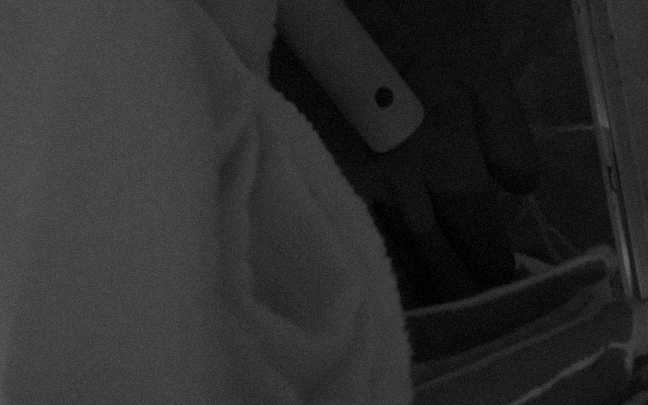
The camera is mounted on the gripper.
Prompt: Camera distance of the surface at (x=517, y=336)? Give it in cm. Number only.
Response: 15.9

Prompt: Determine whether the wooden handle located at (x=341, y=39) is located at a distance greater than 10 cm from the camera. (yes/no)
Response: Yes.

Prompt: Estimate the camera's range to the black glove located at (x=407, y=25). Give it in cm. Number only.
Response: 17.2

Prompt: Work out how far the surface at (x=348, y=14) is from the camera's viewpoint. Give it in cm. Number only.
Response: 15.2

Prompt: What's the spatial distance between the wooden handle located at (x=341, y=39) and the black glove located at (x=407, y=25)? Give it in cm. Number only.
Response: 3.6

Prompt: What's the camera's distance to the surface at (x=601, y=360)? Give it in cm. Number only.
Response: 16.7

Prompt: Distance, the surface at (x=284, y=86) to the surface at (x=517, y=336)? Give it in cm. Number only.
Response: 11.0

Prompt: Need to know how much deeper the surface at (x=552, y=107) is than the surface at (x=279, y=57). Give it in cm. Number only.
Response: 7.1

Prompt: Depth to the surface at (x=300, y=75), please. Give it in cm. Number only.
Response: 16.1

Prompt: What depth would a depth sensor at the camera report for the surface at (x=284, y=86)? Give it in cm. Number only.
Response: 16.0

